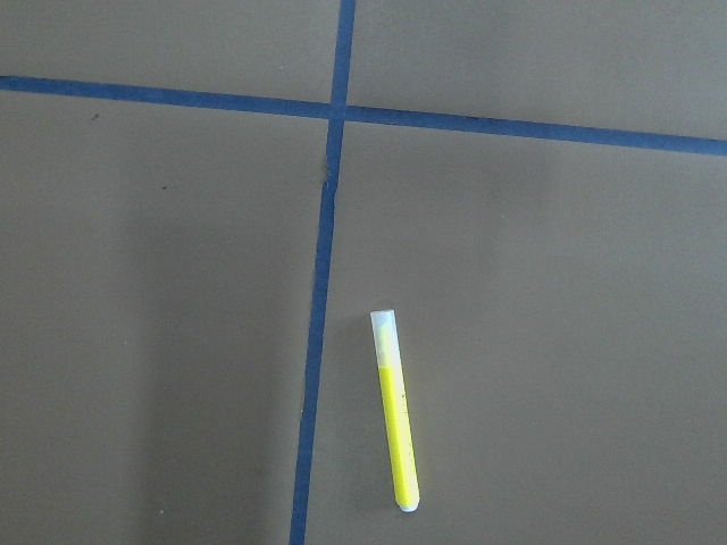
<question>Estimate how far from the lens the spot at pixel [172, 443] is.</question>
<answer>13.9 inches.</answer>
<question>Estimate depth: the spot at pixel [408, 17].</question>
<answer>13.6 inches.</answer>
<question>So how far is the spot at pixel [635, 219] from the spot at pixel [127, 419]?</question>
<answer>14.3 inches.</answer>
<question>Would you say the spot at pixel [131, 414] sits under 20 inches away from the camera? Reply YES or NO.</question>
<answer>YES.</answer>
<question>distance camera the spot at pixel [635, 219]</question>
<answer>13.7 inches.</answer>
<question>Could you work out the distance between the spot at pixel [651, 284] and the spot at pixel [359, 404]?</question>
<answer>8.3 inches.</answer>
